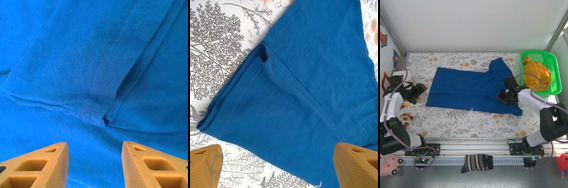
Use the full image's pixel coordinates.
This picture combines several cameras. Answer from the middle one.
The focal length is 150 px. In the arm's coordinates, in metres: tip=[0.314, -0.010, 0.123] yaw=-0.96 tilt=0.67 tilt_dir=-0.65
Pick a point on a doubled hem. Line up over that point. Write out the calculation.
Doubled hem: at (233, 98)
Where the gripper would land: (222, 107)
Gap right in the picture: about 0.016 m
Gap up in the picture: about 0.007 m
Picture right, in the arm's axes = (cos(yaw), sin(yaw)) = (cos(-0.96), sin(-0.96)) = (0.574, -0.819)
Picture up, in the arm's axes = (-sin(yaw), cos(yaw)) = (0.819, 0.574)
Move = gap right * picture right + gap up * picture up = 0.016 * (0.574, -0.819) + 0.007 * (0.819, 0.574) = (0.015, -0.009) m
New position = tip + move = (0.314, -0.010) + (0.015, -0.009) = (0.329, -0.019) m
Length of the move = sqrt(0.015^2 + (-0.009)^2) = 0.017 m
Lined up before moving (within 0.02 m)? 0.017 < 0.02, so yes
